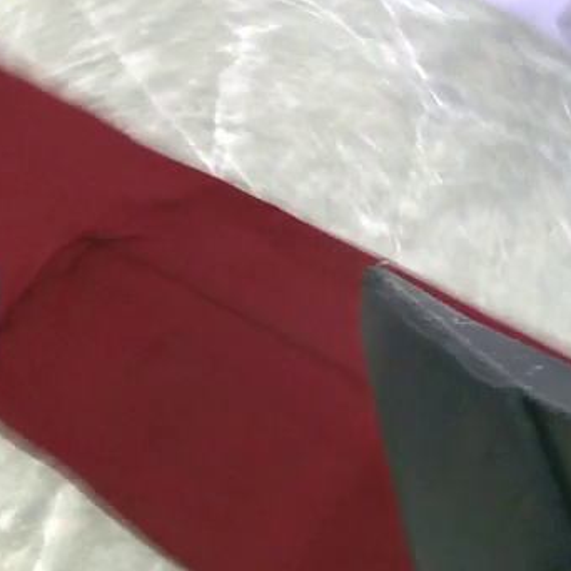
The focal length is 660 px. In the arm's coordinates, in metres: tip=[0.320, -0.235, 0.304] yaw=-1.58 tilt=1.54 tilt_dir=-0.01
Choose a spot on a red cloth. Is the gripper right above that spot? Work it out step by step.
Red cloth: pixel (177, 356)
Going straight down, the gripper lands at: (151, 536)
Gap right in the image: about 0.011 m
Gap up in the image: about 0.111 m
Image right, in the arm's axes = (cos(yaw), sin(yaw)) = (cos(-1.58), sin(-1.58)) = (-0.009, -1.000)
Image up, in the arm's axes = (-sin(yaw), cos(yaw)) = (1.000, -0.009)
Move = gap right * image right + gap up * image up = 0.011 * (-0.009, -1.000) + 0.111 * (1.000, -0.009) = (0.111, -0.012) m
Goal = tip + move = (0.320, -0.235) + (0.111, -0.012) = (0.431, -0.247) m
Length of the move = sqrt(0.111^2 + (-0.012)^2) = 0.112 m
Lined up (within 0.02 m)? 0.112 >= 0.02, so no
